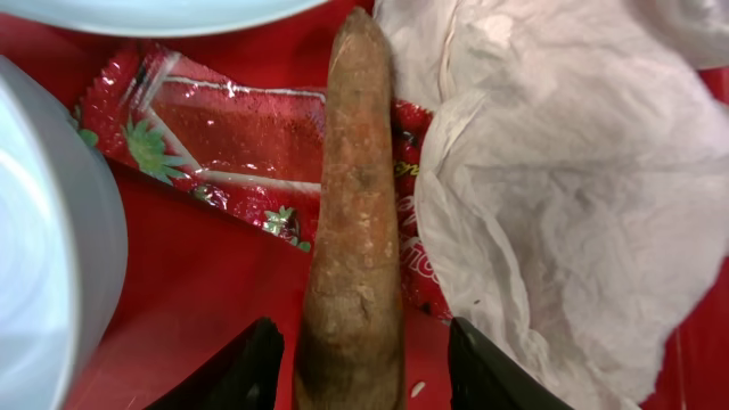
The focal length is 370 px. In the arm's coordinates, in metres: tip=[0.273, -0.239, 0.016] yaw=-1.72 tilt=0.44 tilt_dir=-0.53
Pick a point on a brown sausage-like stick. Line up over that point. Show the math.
Brown sausage-like stick: pixel (350, 370)
Spot straight below the gripper: (360, 336)
Gap right in the image: about -0.004 m
Gap up in the image: about -0.006 m
Image right, in the arm's axes = (cos(yaw), sin(yaw)) = (cos(-1.72), sin(-1.72)) = (-0.149, -0.989)
Image up, in the arm's axes = (-sin(yaw), cos(yaw)) = (0.989, -0.149)
Move = gap right * image right + gap up * image up = -0.004 * (-0.149, -0.989) + (-0.006) * (0.989, -0.149) = (-0.005, 0.005) m
Target = tip + move = (0.273, -0.239) + (-0.005, 0.005) = (0.268, -0.234) m
Distance to move = sqrt((-0.005)^2 + 0.005^2) = 0.007 m
Already lined up (within 0.02 m)? 0.007 < 0.02, so yes
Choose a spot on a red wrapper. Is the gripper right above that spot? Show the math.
Red wrapper: pixel (221, 137)
Spot straight below the gripper: (360, 336)
Gap right in the image: about -0.037 m
Gap up in the image: about 0.051 m
Image right, in the arm's axes = (cos(yaw), sin(yaw)) = (cos(-1.72), sin(-1.72)) = (-0.149, -0.989)
Image up, in the arm's axes = (-sin(yaw), cos(yaw)) = (0.989, -0.149)
Move = gap right * image right + gap up * image up = -0.037 * (-0.149, -0.989) + 0.051 * (0.989, -0.149) = (0.056, 0.029) m
Target = tip + move = (0.273, -0.239) + (0.056, 0.029) = (0.329, -0.210) m
Distance to move = sqrt(0.056^2 + 0.029^2) = 0.063 m
Lined up (within 0.02 m)? 0.063 >= 0.02, so no
